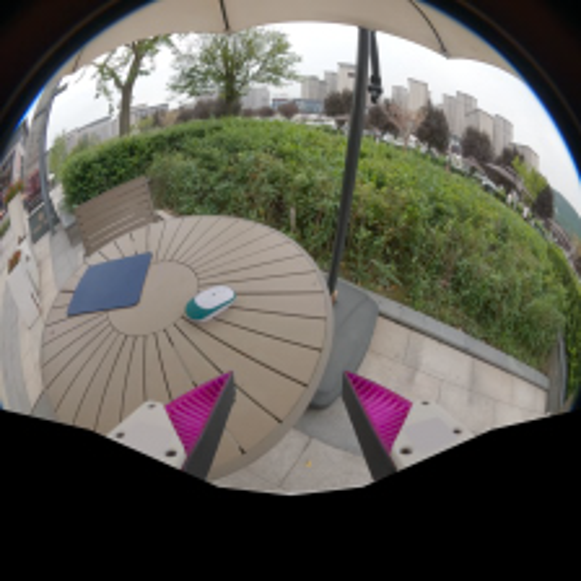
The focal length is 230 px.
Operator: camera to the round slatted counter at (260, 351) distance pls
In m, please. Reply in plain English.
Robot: I'd say 0.364 m.
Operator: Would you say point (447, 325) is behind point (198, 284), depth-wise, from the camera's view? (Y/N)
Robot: Y
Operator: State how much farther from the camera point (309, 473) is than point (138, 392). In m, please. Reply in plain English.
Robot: Depth difference is 0.454 m.
